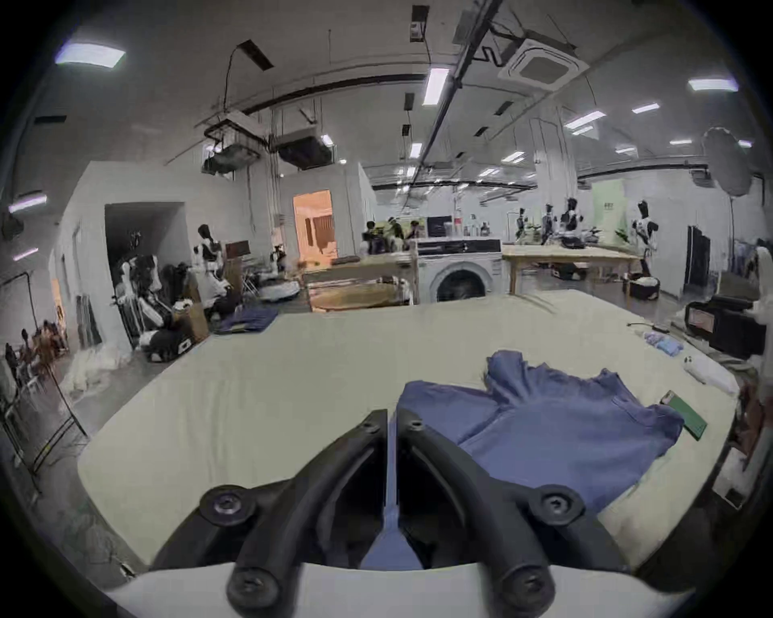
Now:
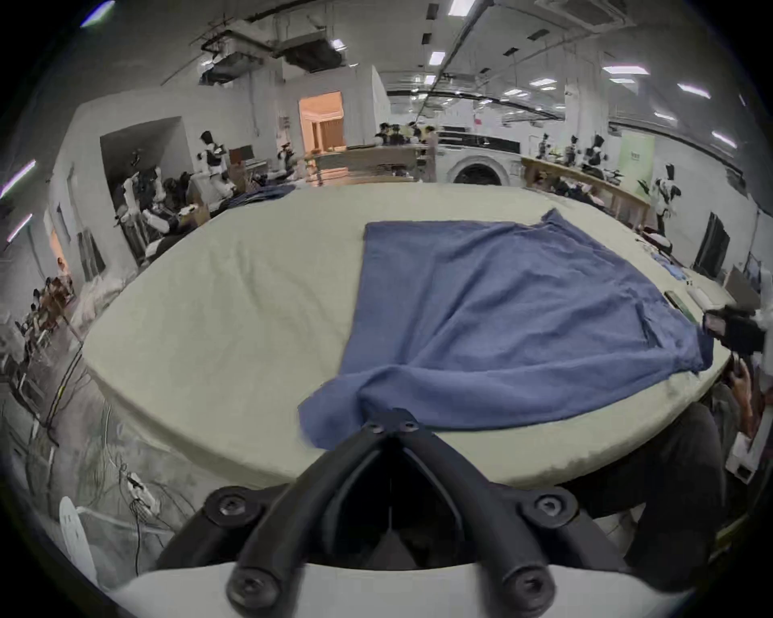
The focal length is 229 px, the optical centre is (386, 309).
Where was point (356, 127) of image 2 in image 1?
[345, 224]
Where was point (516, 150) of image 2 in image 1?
[496, 247]
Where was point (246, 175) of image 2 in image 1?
[241, 273]
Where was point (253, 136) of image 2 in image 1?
[249, 231]
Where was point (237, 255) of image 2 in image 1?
[213, 429]
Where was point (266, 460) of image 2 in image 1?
out of view
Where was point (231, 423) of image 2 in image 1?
out of view
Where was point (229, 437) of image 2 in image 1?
out of view
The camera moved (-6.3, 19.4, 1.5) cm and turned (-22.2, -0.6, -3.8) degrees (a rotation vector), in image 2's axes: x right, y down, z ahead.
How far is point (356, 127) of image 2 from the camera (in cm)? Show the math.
In image 1: (345, 224)
Lens distortion: too large to triangulate
Depth by eye ≈ 463.2 cm
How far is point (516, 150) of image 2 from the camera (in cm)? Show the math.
In image 1: (496, 247)
Lens distortion: too large to triangulate
Depth by eye ≈ 110.5 cm
